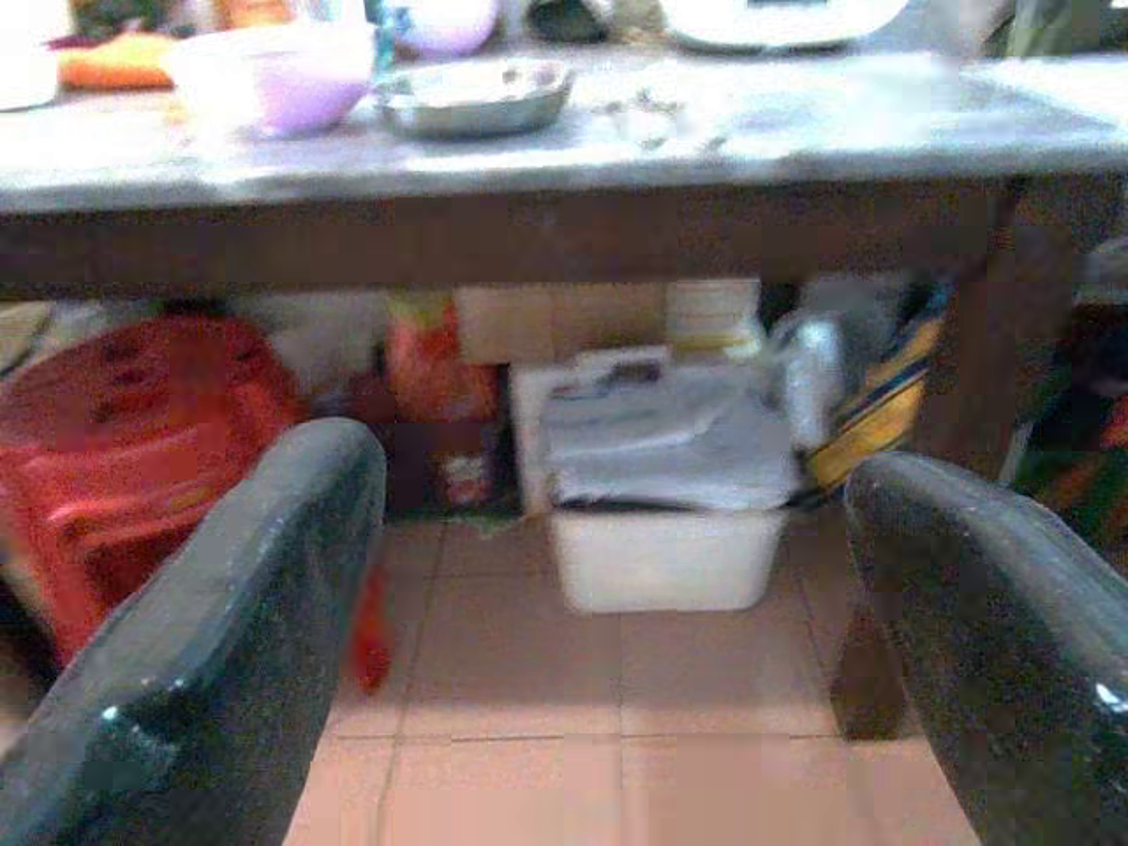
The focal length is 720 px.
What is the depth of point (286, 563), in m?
0.068
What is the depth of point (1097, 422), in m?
0.960
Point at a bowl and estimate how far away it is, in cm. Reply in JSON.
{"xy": [288, 80], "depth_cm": 52.7}
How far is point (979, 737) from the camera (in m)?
0.072
